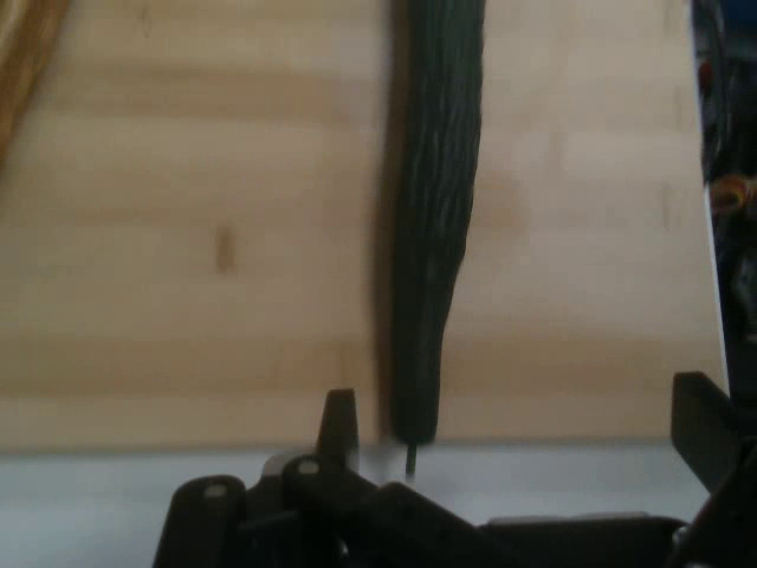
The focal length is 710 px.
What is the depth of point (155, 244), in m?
0.31
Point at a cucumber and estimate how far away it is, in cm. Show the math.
Position in the image: (435, 226)
Edge pixels: (393, 233), (466, 238)
Span in the image = sqrt((466 - 393)^2 + (238 - 233)^2) = 73 px
True span ≈ 3.2 cm
Distance = focal length * true span / span in the image = 710 * 3.2 / 73 = 31.1 cm
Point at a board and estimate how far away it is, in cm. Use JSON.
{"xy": [179, 237], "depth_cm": 30.9}
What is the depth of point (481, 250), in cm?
32.4
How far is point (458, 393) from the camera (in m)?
0.31
